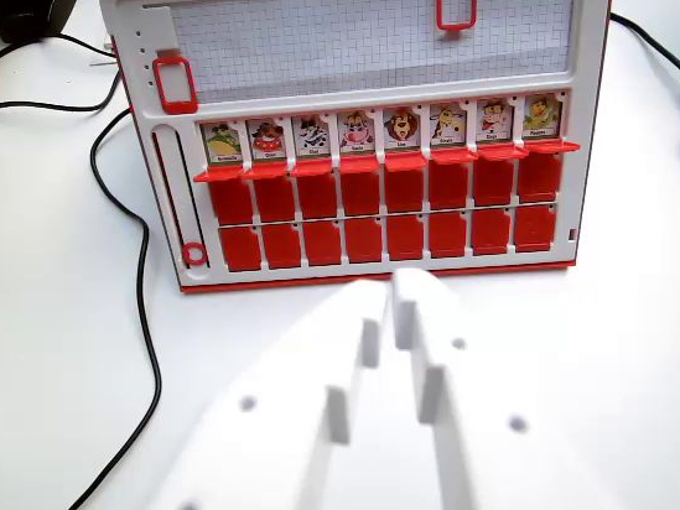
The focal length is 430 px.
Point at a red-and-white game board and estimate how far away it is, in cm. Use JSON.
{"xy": [366, 130], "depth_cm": 29.8}
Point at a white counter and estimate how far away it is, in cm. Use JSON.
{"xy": [43, 365], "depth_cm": 32.9}
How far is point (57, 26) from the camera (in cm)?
47.2
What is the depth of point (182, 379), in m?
0.319
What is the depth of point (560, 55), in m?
0.275
